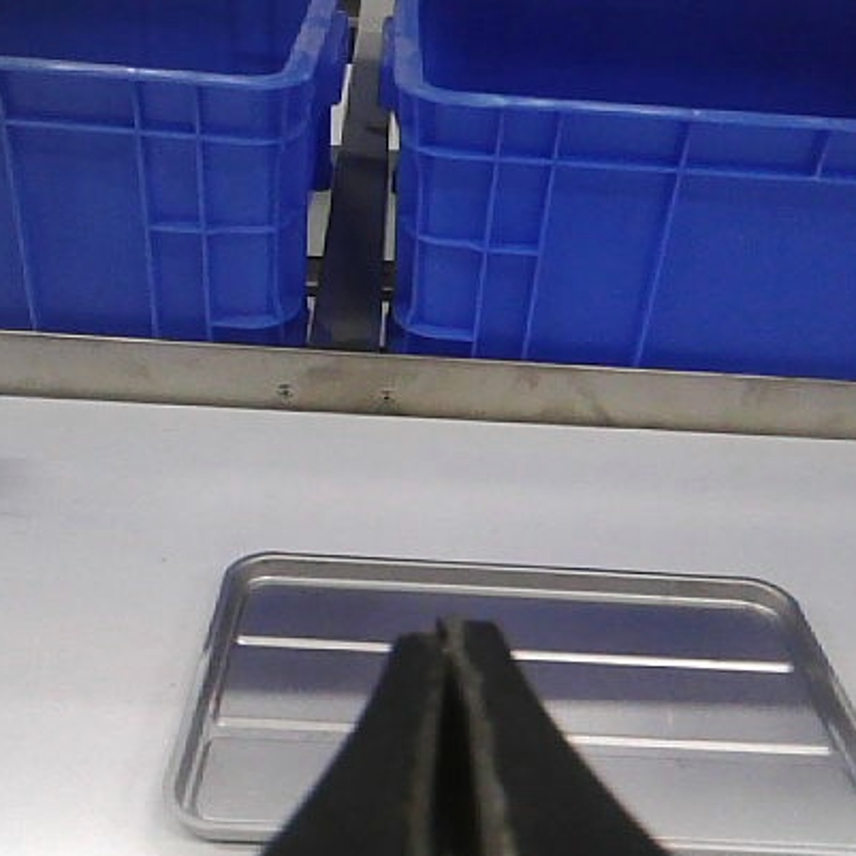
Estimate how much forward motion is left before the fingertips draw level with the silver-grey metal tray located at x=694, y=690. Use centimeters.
24.2
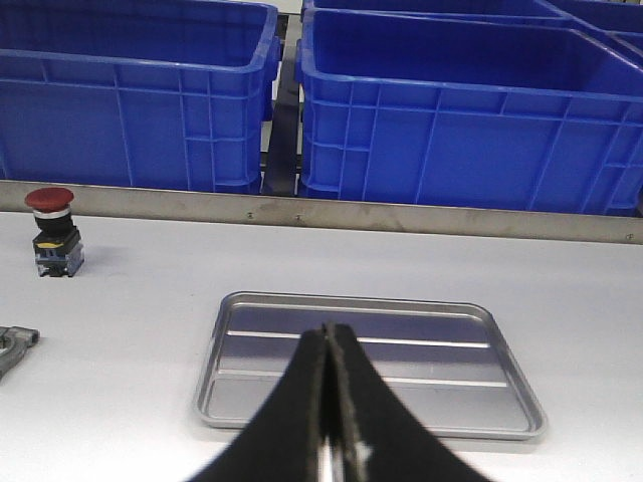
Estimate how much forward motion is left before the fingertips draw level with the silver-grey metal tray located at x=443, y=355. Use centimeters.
24.2
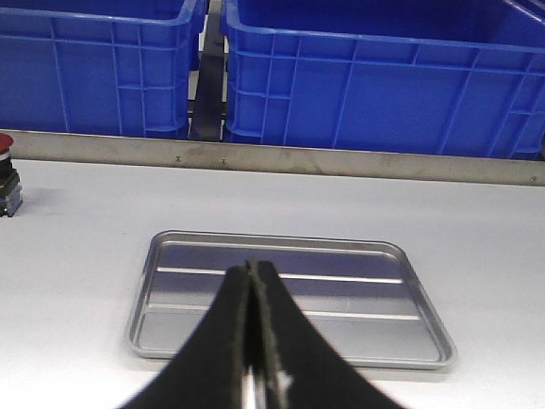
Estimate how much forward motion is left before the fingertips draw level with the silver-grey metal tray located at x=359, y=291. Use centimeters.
24.1
